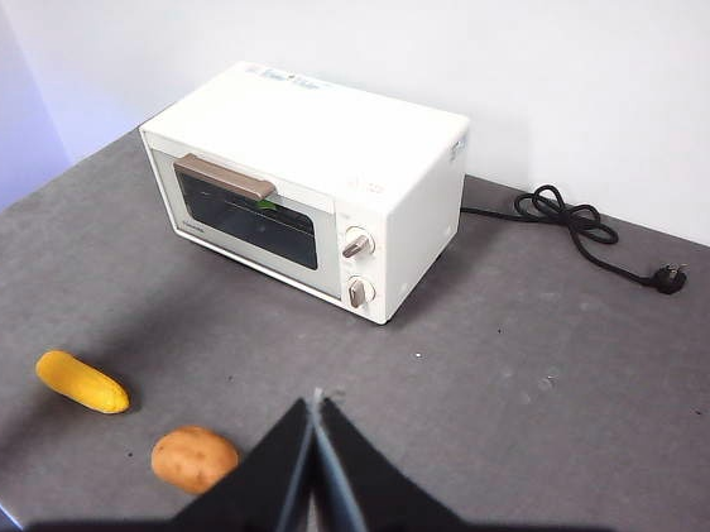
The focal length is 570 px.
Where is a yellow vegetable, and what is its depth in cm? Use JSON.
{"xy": [82, 380], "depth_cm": 66.0}
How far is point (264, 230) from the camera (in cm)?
71.5
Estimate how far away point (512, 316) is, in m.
0.729
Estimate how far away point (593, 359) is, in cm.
67.6
